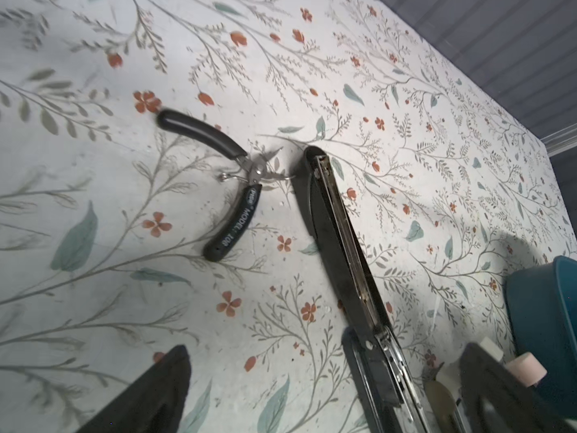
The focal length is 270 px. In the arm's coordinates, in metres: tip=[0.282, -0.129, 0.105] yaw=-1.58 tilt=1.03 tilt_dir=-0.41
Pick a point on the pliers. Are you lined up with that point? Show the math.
Pliers: at (176, 122)
Going straight down, the gripper lands at: (236, 353)
Error right in the image ~ -0.061 m
Error up in the image ~ 0.127 m
Image right, in the arm's axes = (cos(yaw), sin(yaw)) = (cos(-1.58), sin(-1.58)) = (-0.009, -1.000)
Image up, in the arm's axes = (-sin(yaw), cos(yaw)) = (1.000, -0.009)
Move = error right * image right + error up * image up = -0.061 * (-0.009, -1.000) + 0.127 * (1.000, -0.009) = (0.128, 0.060) m
New position = tip + move = (0.282, -0.129) + (0.128, 0.060) = (0.410, -0.069) m
Length of the move = sqrt(0.128**2 + 0.060**2) = 0.141 m
Lined up (within 0.02 m)? 0.141 >= 0.02, so no
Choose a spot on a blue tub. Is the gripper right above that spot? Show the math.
Blue tub: at (558, 307)
Going straight down, the gripper lands at: (236, 353)
Error right in the image ~ 0.330 m
Error up in the image ~ 0.035 m
Image right, in the arm's axes = (cos(yaw), sin(yaw)) = (cos(-1.58), sin(-1.58)) = (-0.009, -1.000)
Image up, in the arm's axes = (-sin(yaw), cos(yaw)) = (1.000, -0.009)
Move = error right * image right + error up * image up = 0.330 * (-0.009, -1.000) + 0.035 * (1.000, -0.009) = (0.032, -0.330) m
New position = tip + move = (0.282, -0.129) + (0.032, -0.330) = (0.314, -0.459) m
Length of the move = sqrt(0.032**2 + (-0.330)**2) = 0.332 m
Lined up (within 0.02 m)? 0.332 >= 0.02, so no
